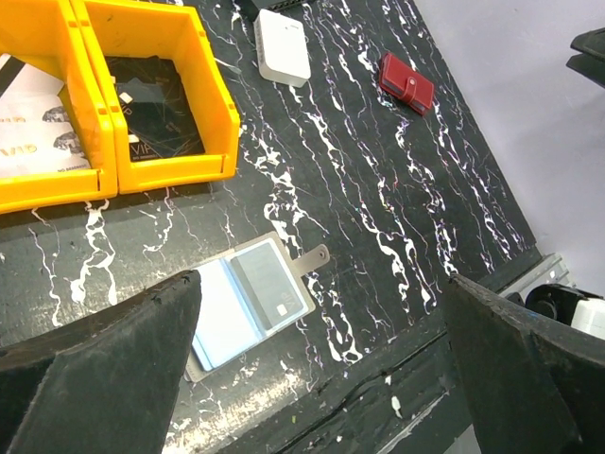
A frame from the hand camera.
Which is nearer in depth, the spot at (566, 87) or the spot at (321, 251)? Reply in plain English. Of the two, the spot at (566, 87) and the spot at (321, 251), the one nearest the camera is the spot at (321, 251).
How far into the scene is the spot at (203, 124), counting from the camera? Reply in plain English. Measured from the camera, the spot at (203, 124) is 47 centimetres away.
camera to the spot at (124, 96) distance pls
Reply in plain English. In camera coordinates, the spot at (124, 96) has a depth of 44 centimetres.
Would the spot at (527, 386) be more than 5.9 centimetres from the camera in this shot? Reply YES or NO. YES
